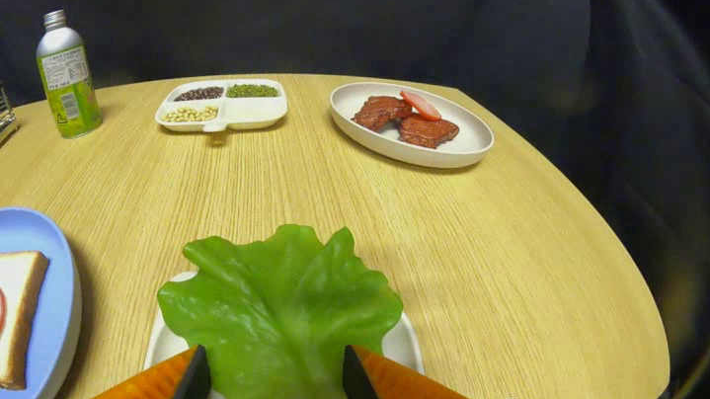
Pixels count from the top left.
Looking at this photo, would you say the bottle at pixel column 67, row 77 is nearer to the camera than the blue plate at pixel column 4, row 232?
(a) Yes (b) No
(b) No
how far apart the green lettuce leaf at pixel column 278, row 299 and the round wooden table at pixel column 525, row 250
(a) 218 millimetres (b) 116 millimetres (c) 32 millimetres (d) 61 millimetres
(a) 218 millimetres
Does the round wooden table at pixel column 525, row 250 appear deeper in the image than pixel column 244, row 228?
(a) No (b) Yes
(b) Yes
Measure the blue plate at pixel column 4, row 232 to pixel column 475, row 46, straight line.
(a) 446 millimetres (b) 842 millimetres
(b) 842 millimetres
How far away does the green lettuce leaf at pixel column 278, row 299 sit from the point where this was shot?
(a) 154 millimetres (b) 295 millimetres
(a) 154 millimetres
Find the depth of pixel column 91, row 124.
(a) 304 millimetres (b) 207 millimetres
(a) 304 millimetres
